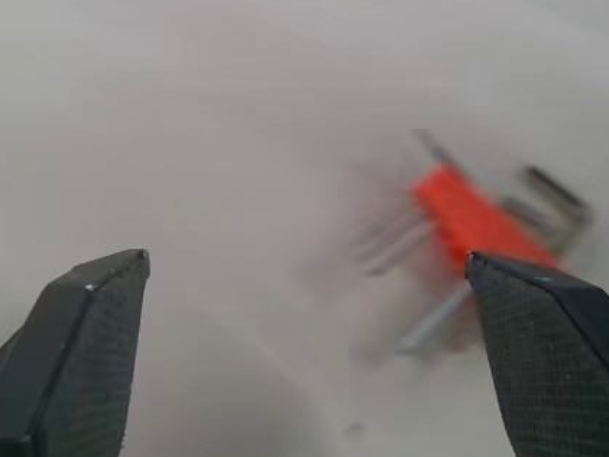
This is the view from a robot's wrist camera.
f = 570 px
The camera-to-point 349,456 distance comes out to 11.3 centimetres.
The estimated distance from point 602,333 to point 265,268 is 7.7 centimetres.
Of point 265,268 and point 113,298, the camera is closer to point 113,298.
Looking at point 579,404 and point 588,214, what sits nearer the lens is point 579,404.
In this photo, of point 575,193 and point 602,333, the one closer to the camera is point 602,333.
